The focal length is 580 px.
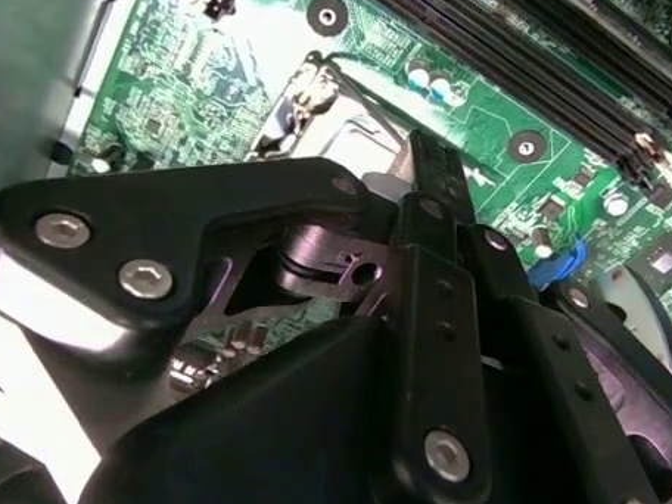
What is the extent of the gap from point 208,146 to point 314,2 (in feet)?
0.204

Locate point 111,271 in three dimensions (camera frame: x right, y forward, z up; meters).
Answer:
(-0.027, 0.072, -0.002)

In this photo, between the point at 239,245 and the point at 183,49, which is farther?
the point at 183,49

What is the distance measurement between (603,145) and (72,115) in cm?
17.9

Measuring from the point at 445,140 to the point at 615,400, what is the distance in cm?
10.4

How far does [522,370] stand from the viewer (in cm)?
9.1

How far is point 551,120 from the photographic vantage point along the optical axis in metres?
0.173

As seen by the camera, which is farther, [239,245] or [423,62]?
[423,62]

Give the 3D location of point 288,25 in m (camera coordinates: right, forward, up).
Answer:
(-0.014, 0.169, 0.067)

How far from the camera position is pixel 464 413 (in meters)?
0.071

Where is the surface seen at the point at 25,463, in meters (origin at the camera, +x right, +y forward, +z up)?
(-0.092, 0.186, -0.063)

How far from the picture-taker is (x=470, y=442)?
0.068 meters

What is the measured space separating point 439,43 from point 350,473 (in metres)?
0.129

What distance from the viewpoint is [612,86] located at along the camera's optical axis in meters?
0.166

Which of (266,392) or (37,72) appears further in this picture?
(37,72)

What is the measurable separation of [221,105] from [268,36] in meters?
0.029

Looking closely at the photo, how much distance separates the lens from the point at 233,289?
0.105 metres

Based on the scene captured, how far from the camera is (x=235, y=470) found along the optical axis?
2.40 inches

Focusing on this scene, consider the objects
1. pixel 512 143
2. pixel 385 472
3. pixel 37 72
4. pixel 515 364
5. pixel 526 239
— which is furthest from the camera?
pixel 526 239

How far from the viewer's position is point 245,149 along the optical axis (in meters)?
0.197

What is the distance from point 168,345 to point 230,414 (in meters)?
0.013

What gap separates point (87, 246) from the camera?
0.073 meters

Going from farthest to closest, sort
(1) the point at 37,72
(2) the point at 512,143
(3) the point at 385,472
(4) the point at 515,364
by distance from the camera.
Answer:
(2) the point at 512,143 → (1) the point at 37,72 → (4) the point at 515,364 → (3) the point at 385,472
